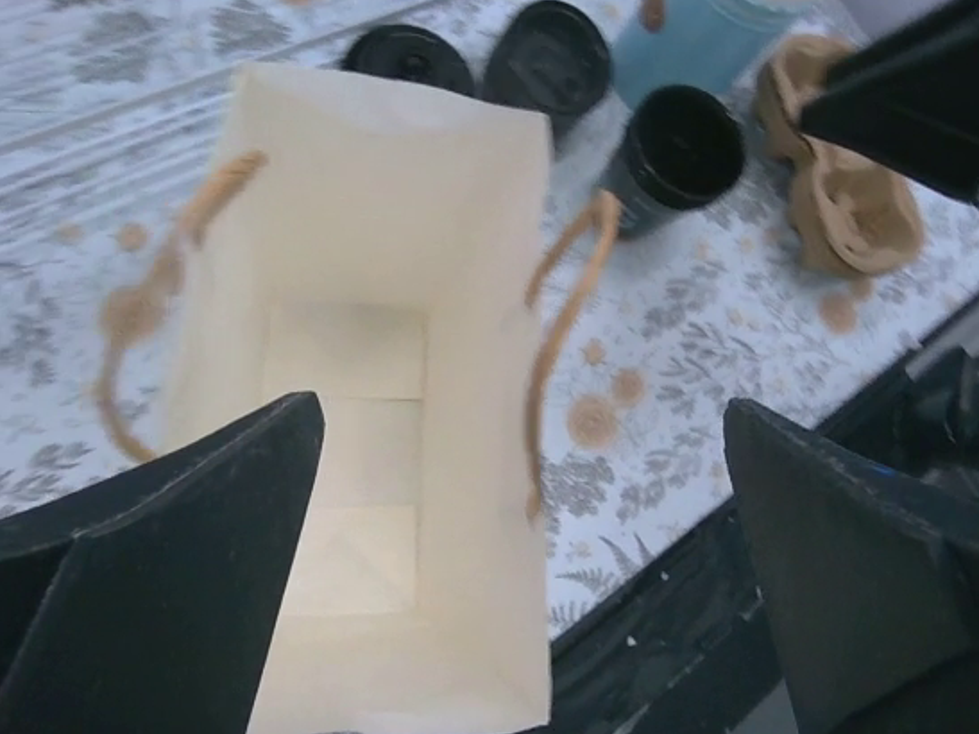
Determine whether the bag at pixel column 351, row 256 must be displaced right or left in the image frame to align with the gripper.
Right
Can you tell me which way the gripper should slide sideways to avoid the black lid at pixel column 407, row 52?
Right
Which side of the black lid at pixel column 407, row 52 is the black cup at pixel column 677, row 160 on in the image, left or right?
Right
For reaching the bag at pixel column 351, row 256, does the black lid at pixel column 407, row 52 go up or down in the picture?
Down
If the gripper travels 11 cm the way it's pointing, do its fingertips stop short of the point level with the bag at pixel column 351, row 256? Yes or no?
Yes
